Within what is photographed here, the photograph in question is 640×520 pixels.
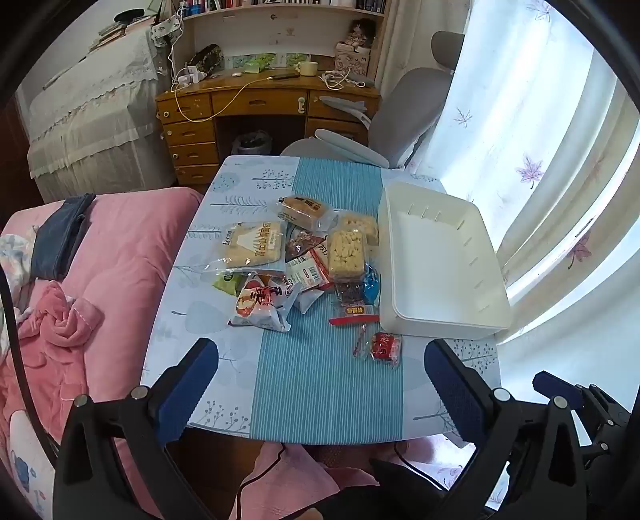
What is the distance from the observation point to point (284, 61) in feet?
3.793

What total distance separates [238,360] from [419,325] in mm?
281

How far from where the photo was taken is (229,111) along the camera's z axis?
3.311 feet

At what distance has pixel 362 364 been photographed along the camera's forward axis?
14.51 inches

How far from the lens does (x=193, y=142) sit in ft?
3.738

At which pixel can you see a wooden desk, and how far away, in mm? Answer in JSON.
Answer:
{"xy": [256, 108], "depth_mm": 1012}

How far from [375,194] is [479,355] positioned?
446mm

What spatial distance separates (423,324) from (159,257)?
673 millimetres

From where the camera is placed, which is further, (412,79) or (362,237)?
(412,79)

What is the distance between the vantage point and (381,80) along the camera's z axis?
96.9cm

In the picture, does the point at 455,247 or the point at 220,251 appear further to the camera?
the point at 455,247

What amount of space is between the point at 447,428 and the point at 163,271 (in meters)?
0.764

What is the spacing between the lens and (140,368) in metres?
0.451

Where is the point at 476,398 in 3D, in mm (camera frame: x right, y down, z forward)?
(55, 44, 65)

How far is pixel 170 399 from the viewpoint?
67mm

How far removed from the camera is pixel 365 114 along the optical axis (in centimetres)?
102.5

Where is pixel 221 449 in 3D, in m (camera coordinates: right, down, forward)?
(-0.411, 0.751, 0.777)

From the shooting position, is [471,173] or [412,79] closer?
[471,173]
